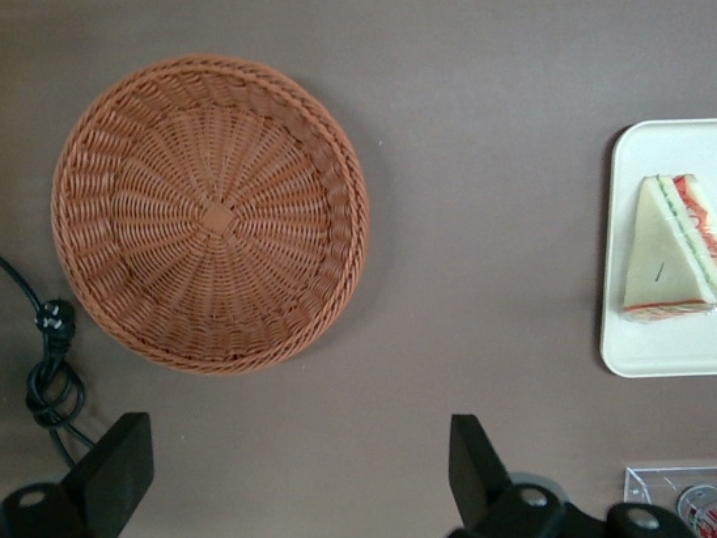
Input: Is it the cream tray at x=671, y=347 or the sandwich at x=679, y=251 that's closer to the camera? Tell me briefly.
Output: The sandwich is the nearer one.
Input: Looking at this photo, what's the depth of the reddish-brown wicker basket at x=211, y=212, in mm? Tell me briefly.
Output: That's 500 mm.
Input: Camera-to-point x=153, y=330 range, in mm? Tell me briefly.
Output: Approximately 498 mm.
